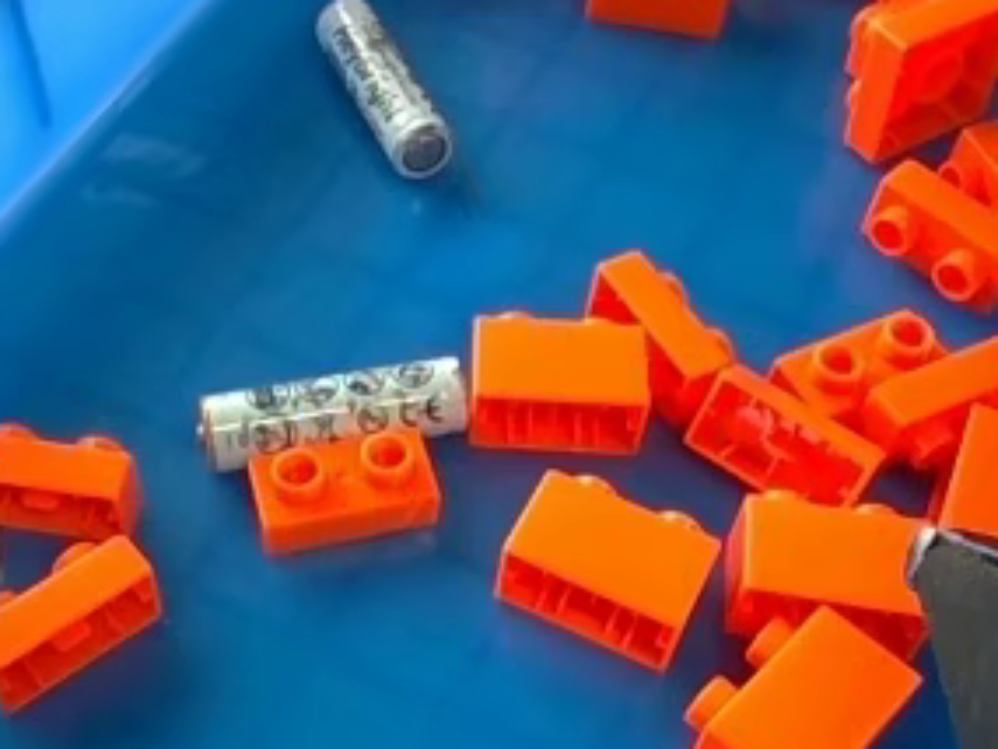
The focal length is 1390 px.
### If the orange block near column 607, row 568 is tapped gently on its left side as the camera sees it, so it shifts a bit, are the silvery-grey battery near column 411, row 134 and the orange block near column 607, row 568 further apart or closer together afterwards?
Further apart

### To separate the silvery-grey battery near column 411, row 134 from the orange block near column 607, row 568 by inserting the gripper between them, on which side of the silvery-grey battery near column 411, row 134 does it enter in the image, right or left?
Right

### If someone viewed this photo upside down, would the silvery-grey battery near column 411, row 134 look higher than the orange block near column 607, row 568 to them?
No

### A curtain is lowered over the photo from its top edge. Which of the silvery-grey battery near column 411, row 134 or the orange block near column 607, row 568 gets covered first?
The silvery-grey battery

